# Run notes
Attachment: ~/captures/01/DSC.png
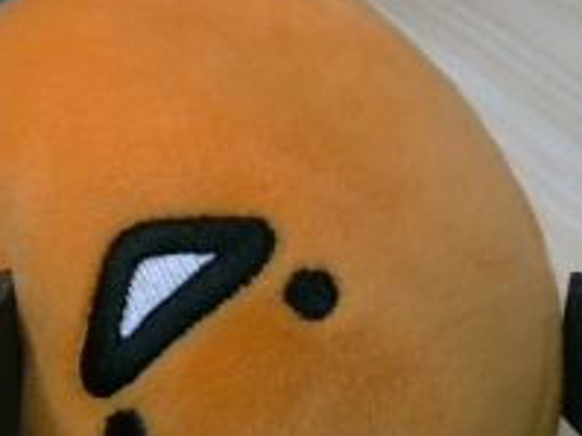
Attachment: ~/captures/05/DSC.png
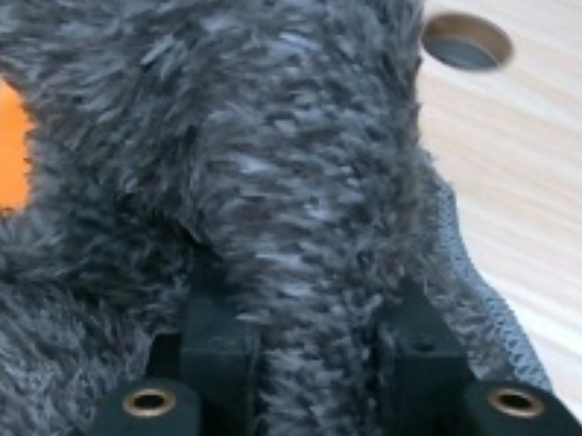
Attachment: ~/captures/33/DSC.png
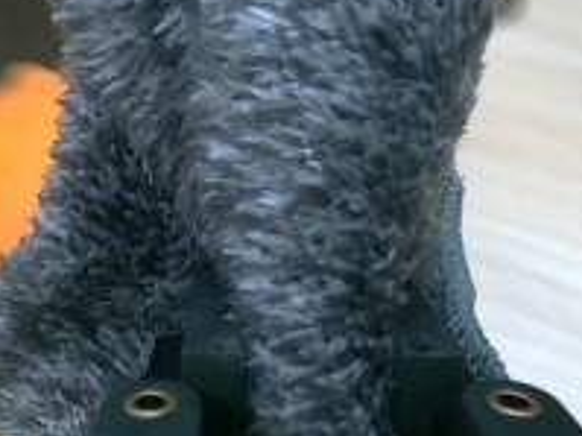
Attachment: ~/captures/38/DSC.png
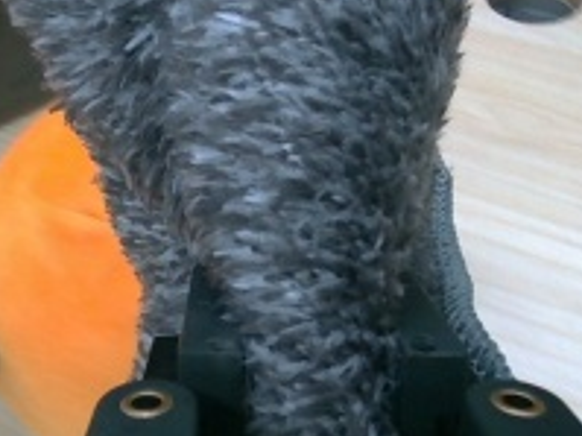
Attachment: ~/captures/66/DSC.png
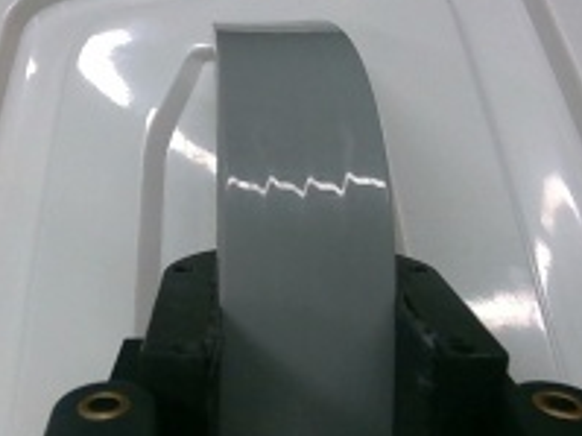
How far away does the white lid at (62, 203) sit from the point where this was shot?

around 145 millimetres

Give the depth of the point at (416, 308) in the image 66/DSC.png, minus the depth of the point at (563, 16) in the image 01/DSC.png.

-139 millimetres

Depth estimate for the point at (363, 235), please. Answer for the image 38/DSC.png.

around 79 millimetres

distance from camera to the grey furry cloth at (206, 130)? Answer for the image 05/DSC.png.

around 83 millimetres

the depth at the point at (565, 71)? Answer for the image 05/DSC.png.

around 340 millimetres

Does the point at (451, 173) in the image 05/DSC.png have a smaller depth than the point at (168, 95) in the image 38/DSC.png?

no

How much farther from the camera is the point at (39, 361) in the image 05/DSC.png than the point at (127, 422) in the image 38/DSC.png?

28 millimetres

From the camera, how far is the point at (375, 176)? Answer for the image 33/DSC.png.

around 79 millimetres

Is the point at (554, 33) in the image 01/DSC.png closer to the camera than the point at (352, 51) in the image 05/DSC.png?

no

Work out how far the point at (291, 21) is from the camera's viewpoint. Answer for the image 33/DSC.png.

around 76 millimetres

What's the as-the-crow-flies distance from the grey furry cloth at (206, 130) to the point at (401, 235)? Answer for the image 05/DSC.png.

around 30 millimetres

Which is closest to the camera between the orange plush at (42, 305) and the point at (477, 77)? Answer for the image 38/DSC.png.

the orange plush at (42, 305)

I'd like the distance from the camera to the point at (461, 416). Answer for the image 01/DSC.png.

around 76 millimetres

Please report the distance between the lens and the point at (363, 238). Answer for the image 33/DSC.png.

around 79 millimetres

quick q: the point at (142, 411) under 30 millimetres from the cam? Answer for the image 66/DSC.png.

no

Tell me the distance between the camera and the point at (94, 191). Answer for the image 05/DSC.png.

around 93 millimetres

